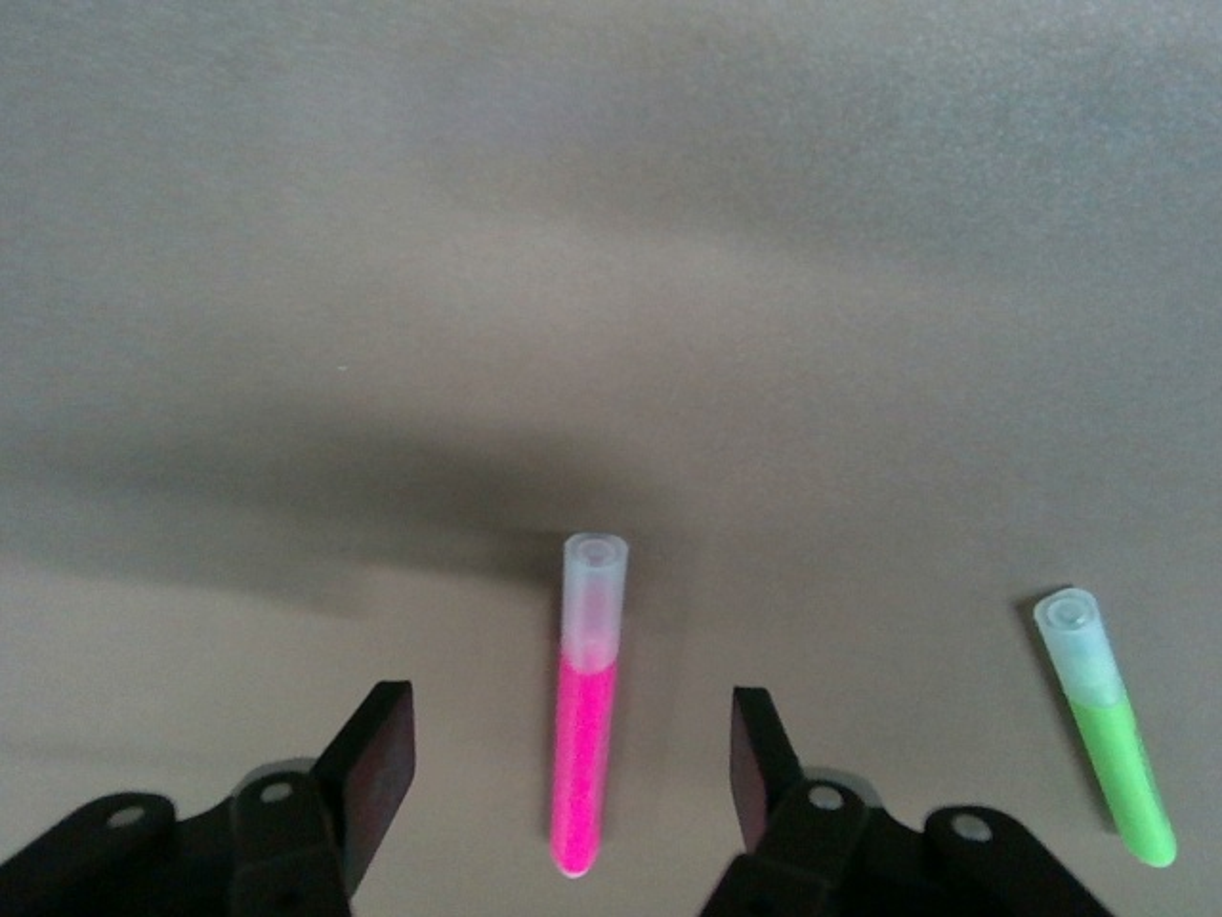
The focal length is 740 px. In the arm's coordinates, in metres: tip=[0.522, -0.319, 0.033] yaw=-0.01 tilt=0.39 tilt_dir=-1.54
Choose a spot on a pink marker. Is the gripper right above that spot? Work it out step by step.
Pink marker: pixel (596, 558)
Spot straight below the gripper: (573, 654)
Offset right in the picture ≈ 0.007 m
Offset up in the picture ≈ 0.027 m
Picture right, in the arm's axes = (cos(yaw), sin(yaw)) = (cos(-0.01), sin(-0.01)) = (1.000, -0.010)
Picture up, in the arm's axes = (-sin(yaw), cos(yaw)) = (0.010, 1.000)
Move = offset right * picture right + offset up * picture up = 0.007 * (1.000, -0.010) + 0.027 * (0.010, 1.000) = (0.007, 0.027) m
Goal = tip + move = (0.522, -0.319) + (0.007, 0.027) = (0.529, -0.292) m
Distance to move = sqrt(0.007^2 + 0.027^2) = 0.028 m
Lined up (within 0.02 m)? 0.028 >= 0.02, so no
